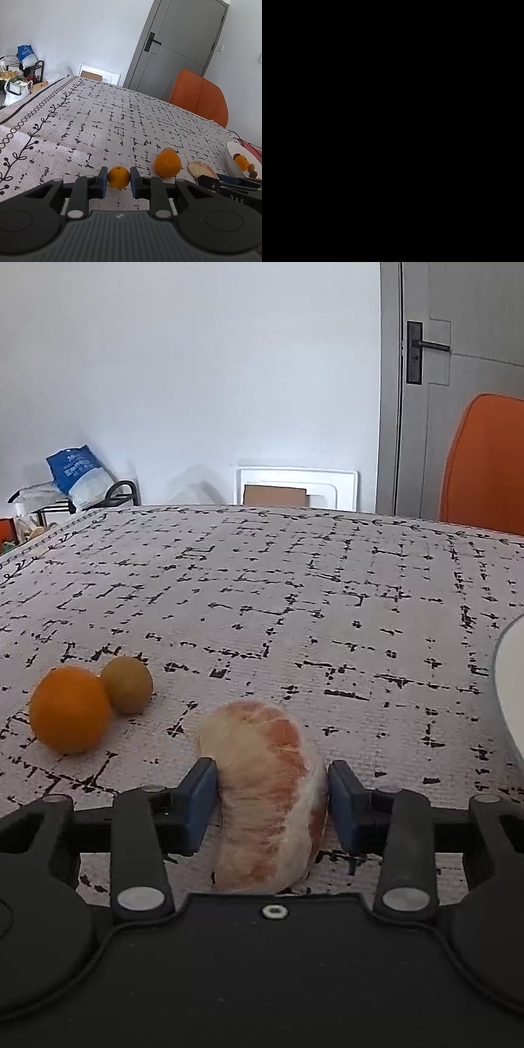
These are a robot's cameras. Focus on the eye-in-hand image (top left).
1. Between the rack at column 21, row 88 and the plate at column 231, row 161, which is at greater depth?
The rack is the farther one.
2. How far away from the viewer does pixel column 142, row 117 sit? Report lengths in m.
Roughly 0.350 m.
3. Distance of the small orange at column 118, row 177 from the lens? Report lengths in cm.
It's 12.9 cm away.
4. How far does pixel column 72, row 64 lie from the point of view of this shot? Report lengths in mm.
1508 mm.
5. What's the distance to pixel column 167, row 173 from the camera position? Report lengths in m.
That's 0.199 m.
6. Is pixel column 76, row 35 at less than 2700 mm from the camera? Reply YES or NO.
YES
